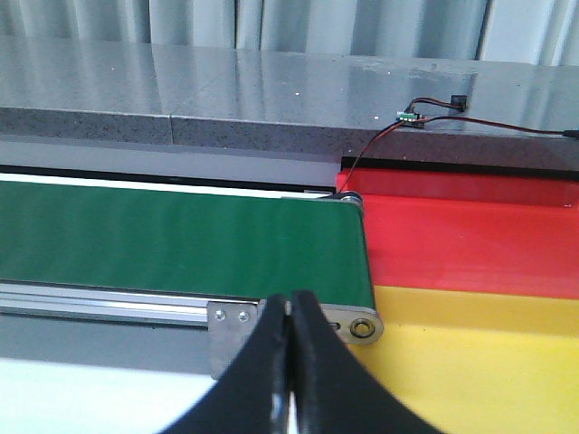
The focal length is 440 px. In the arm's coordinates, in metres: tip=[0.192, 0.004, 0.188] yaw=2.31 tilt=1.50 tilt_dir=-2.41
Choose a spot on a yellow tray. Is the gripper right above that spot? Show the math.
Yellow tray: pixel (479, 362)
Where the gripper would land: below the picture
Offset right in the picture ≈ 0.142 m
Offset up in the picture ≈ 0.167 m
Picture right, in the arm's axes = (cos(yaw), sin(yaw)) = (cos(2.31), sin(2.31)) = (-0.674, 0.739)
Picture up, in the arm's axes = (-sin(yaw), cos(yaw)) = (-0.739, -0.674)
Move = offset right * picture right + offset up * picture up = 0.142 * (-0.674, 0.739) + 0.167 * (-0.739, -0.674) = (-0.219, -0.008) m
Goal = tip + move = (0.192, 0.004) + (-0.219, -0.008) = (-0.027, -0.004) m
Length of the move = sqrt((-0.219)^2 + (-0.008)^2) = 0.219 m
Lined up (within 0.02 m)? 0.219 >= 0.02, so no
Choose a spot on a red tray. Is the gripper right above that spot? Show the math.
Red tray: pixel (471, 235)
Where the gripper would land: below the picture
Offset right in the picture ≈ 0.207 m
Offset up in the picture ≈ 0.356 m
Picture right, in the arm's axes = (cos(yaw), sin(yaw)) = (cos(2.31), sin(2.31)) = (-0.674, 0.739)
Picture up, in the arm's axes = (-sin(yaw), cos(yaw)) = (-0.739, -0.674)
Move = offset right * picture right + offset up * picture up = 0.207 * (-0.674, 0.739) + 0.356 * (-0.739, -0.674) = (-0.403, -0.087) m
Goal = tip + move = (0.192, 0.004) + (-0.403, -0.087) = (-0.211, -0.083) m
Length of the move = sqrt((-0.403)^2 + (-0.087)^2) = 0.412 m
Lined up (within 0.02 m)? 0.412 >= 0.02, so no
